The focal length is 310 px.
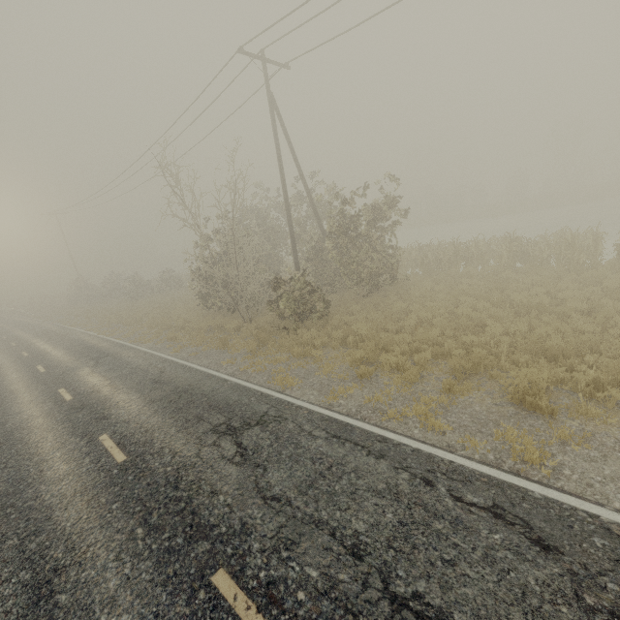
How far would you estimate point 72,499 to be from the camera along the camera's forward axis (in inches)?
245

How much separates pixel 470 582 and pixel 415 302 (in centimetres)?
1122

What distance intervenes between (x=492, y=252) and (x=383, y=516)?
60.7ft

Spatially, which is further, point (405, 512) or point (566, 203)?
point (566, 203)

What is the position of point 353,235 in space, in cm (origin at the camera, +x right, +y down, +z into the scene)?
(208, -358, 1497)

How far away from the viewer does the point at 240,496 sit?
541 cm

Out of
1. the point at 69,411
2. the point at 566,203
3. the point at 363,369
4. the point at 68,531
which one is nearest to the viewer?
the point at 68,531

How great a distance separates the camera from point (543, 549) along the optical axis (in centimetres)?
378

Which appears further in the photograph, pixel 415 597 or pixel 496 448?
pixel 496 448

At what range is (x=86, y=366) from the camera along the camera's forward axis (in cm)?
1433

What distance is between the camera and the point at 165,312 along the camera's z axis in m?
21.6

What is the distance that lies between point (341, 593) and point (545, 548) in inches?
100

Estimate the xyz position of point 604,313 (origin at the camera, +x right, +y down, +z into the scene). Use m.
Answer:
(8.13, 0.09, 8.57)

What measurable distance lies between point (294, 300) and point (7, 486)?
32.7 feet

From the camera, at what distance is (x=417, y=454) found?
5.62 meters

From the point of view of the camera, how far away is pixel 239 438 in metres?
7.00

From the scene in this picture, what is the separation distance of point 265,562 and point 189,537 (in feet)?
4.66

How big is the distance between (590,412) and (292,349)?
798cm

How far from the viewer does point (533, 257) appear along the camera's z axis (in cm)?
1639

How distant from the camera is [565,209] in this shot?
1371 inches

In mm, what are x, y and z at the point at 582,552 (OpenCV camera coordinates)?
(3235, 2879, 3678)

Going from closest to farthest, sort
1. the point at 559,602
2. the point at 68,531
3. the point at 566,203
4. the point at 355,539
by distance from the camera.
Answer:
the point at 559,602 < the point at 355,539 < the point at 68,531 < the point at 566,203

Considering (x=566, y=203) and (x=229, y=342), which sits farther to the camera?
(x=566, y=203)
